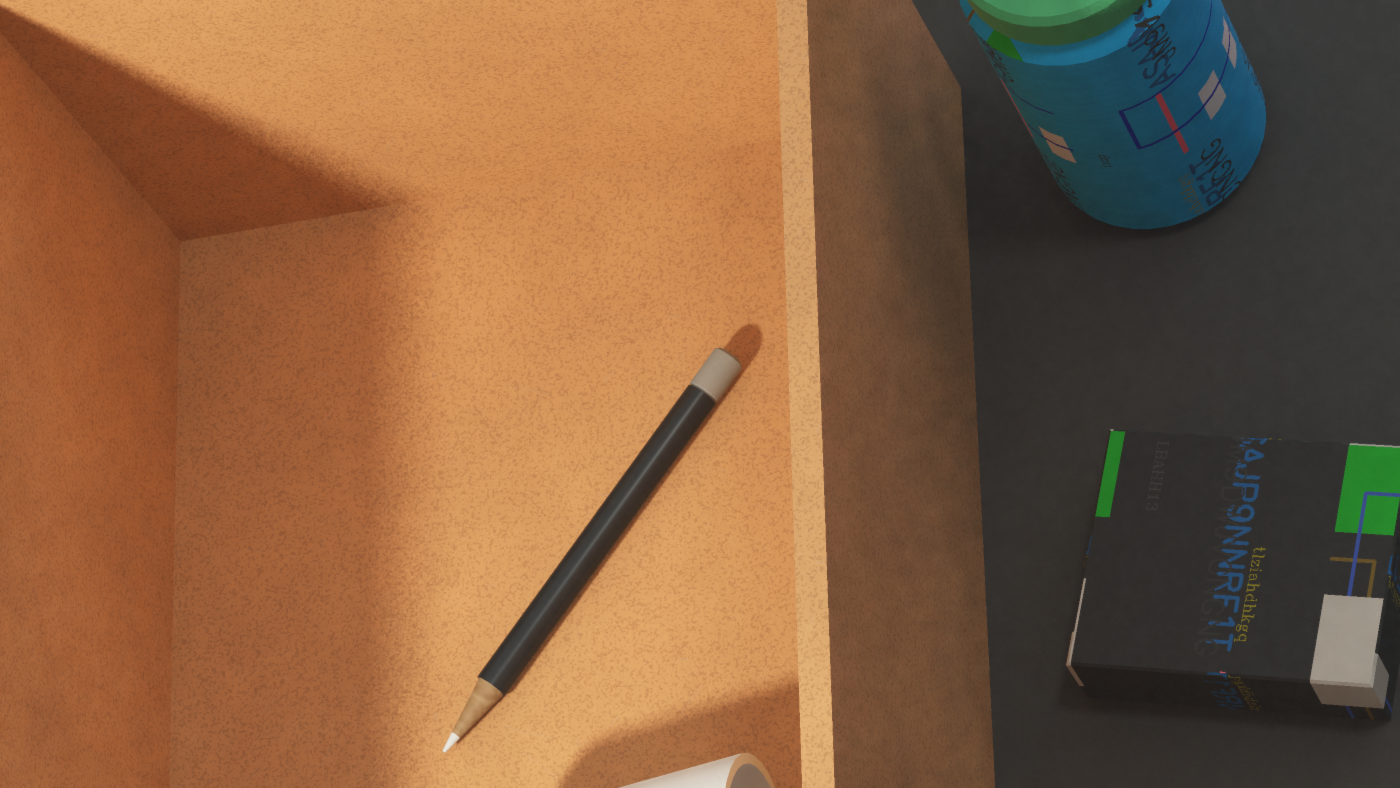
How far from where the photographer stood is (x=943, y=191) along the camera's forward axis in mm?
1678

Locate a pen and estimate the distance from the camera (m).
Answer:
(598,537), 1.682 m

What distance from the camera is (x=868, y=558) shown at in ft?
4.986

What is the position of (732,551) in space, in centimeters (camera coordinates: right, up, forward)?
(1.0, -4.6, 167.7)

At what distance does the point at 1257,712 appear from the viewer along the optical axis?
1608 mm

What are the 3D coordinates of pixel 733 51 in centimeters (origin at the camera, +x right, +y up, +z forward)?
(1.0, 10.1, 168.4)

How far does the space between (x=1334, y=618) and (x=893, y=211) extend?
0.552 feet

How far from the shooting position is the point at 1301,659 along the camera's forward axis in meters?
1.582

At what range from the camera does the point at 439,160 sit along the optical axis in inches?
68.48

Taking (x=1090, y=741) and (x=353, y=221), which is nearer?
(x=1090, y=741)

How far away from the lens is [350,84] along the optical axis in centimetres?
169.6

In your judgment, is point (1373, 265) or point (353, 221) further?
point (353, 221)

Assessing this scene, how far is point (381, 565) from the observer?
1.711m

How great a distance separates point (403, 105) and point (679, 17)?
0.315 feet

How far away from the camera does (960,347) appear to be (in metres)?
1.668

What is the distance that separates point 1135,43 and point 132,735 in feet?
1.183

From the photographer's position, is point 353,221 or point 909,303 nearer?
point 909,303

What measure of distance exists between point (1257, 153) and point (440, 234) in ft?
0.841
